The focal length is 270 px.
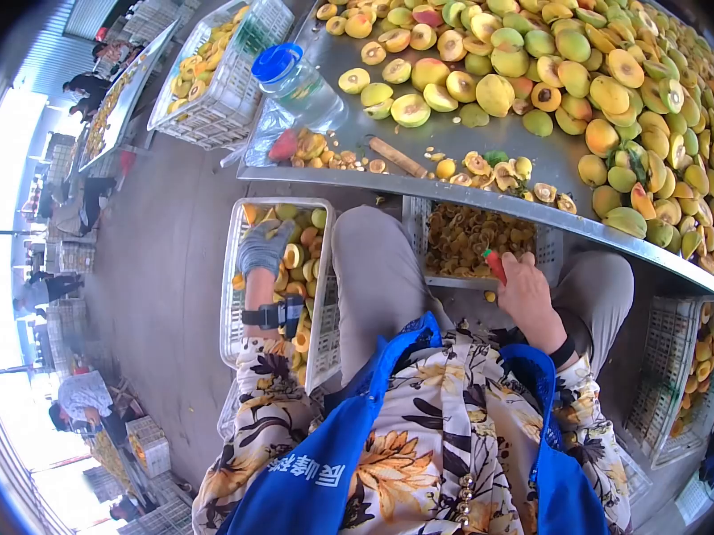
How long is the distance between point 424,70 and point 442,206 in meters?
0.436

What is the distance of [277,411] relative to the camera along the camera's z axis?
0.283m

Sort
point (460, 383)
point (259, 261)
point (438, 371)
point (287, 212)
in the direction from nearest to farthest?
1. point (460, 383)
2. point (438, 371)
3. point (259, 261)
4. point (287, 212)

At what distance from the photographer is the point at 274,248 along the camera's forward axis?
1.314ft

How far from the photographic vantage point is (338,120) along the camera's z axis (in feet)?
1.635

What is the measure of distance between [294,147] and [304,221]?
255mm

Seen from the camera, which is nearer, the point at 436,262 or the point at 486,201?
the point at 486,201

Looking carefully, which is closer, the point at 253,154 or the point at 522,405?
the point at 522,405

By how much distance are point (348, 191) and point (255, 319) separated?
26.55 inches

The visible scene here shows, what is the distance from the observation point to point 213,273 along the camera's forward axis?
118.6cm

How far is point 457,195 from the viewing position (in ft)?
1.180

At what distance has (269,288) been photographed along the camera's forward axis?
0.388m

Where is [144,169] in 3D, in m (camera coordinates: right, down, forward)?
(-1.674, -0.783, 1.563)

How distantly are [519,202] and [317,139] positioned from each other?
0.385 metres

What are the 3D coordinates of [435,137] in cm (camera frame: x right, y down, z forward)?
(13.5, -23.1, 42.9)

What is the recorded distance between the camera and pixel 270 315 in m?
0.381

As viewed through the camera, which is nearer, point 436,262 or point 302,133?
point 302,133

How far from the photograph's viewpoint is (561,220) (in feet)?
0.978

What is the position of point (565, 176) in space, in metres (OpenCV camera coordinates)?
(0.344, -0.156, 0.338)

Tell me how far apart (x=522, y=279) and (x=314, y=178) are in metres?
0.364

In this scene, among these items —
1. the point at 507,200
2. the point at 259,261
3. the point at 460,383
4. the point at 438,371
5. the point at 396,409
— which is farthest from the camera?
the point at 259,261

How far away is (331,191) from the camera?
95.7 centimetres

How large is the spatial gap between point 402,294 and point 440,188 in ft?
0.554
